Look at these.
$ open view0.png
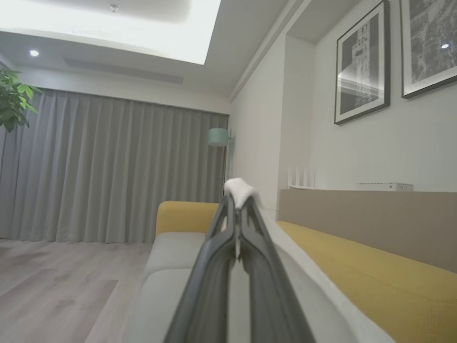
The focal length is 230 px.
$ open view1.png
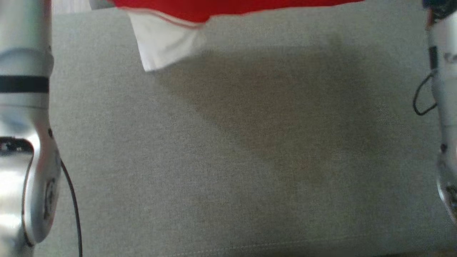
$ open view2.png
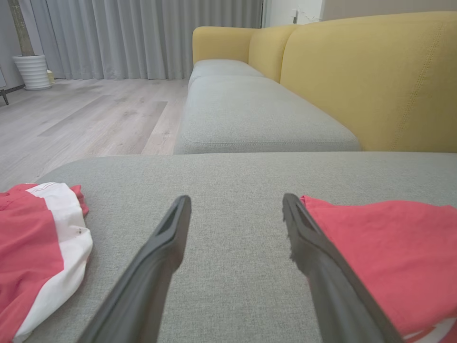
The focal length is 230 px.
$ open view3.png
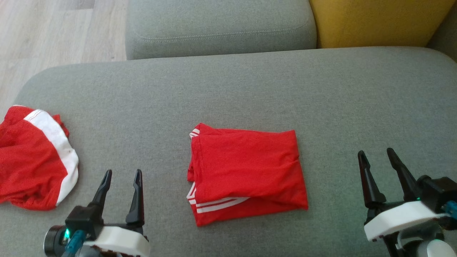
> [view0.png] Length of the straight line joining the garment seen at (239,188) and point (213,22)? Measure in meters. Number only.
2.69
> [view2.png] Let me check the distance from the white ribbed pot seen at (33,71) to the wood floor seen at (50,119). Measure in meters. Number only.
1.43
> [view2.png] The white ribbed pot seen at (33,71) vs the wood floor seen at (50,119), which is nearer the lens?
wood floor
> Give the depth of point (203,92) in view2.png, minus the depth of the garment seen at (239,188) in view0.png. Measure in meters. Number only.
0.94
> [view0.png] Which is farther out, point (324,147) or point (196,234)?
point (196,234)
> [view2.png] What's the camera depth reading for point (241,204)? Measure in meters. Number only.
0.32
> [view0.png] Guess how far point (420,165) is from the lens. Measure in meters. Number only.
1.02
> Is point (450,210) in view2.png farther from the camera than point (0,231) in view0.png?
No.
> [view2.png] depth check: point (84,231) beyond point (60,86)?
No.
